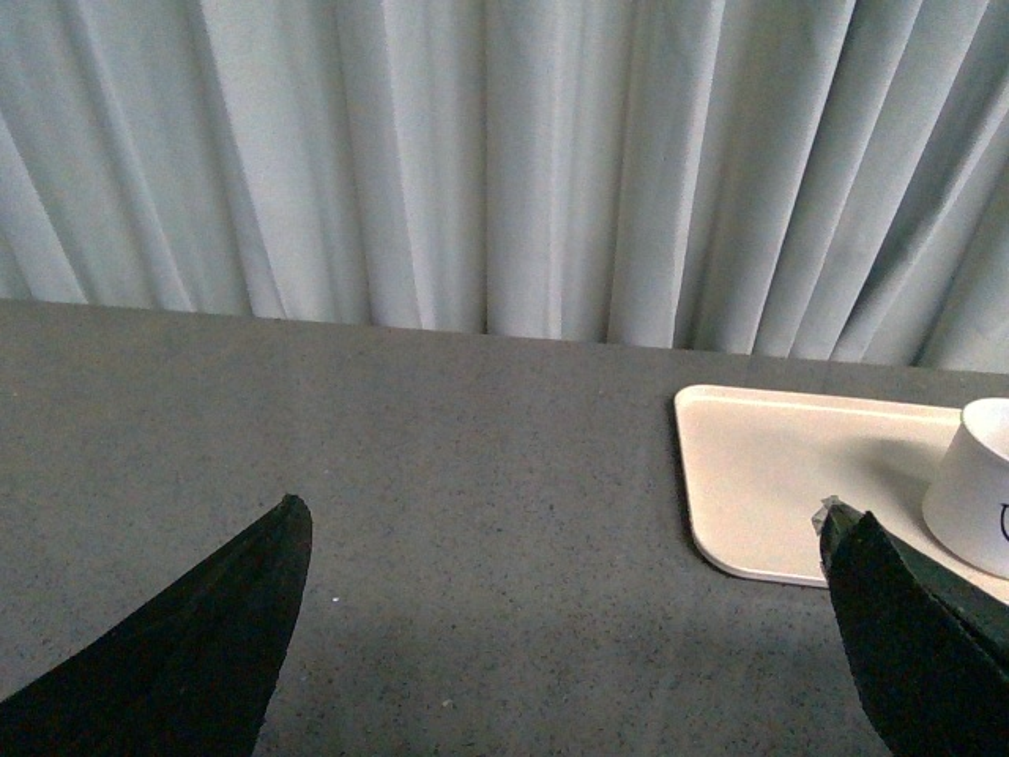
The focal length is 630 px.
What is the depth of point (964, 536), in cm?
38.7
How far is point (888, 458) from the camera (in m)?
0.505
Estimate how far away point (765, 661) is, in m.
0.342
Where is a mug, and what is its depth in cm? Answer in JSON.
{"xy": [965, 508], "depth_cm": 38.0}
